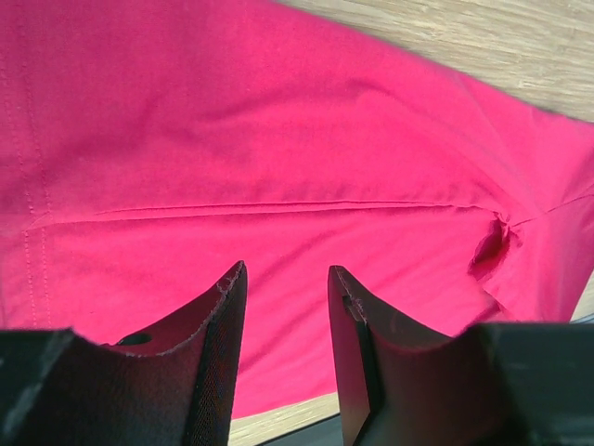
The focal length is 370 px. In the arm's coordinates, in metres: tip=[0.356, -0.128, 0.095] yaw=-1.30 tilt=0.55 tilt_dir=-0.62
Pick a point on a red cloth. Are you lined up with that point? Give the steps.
Red cloth: pixel (184, 138)
Where the gripper would land: (231, 193)
Gap right in the picture ~ -0.021 m
Gap up in the picture ~ 0.035 m
Picture right, in the arm's axes = (cos(yaw), sin(yaw)) = (cos(-1.30), sin(-1.30)) = (0.267, -0.964)
Picture up, in the arm's axes = (-sin(yaw), cos(yaw)) = (0.964, 0.267)
Move = gap right * picture right + gap up * picture up = -0.021 * (0.267, -0.964) + 0.035 * (0.964, 0.267) = (0.028, 0.030) m
Goal = tip + move = (0.356, -0.128) + (0.028, 0.030) = (0.384, -0.098) m
Length of the move = sqrt(0.028**2 + 0.030**2) = 0.041 m
Lined up (within 0.02 m)? 0.041 >= 0.02, so no
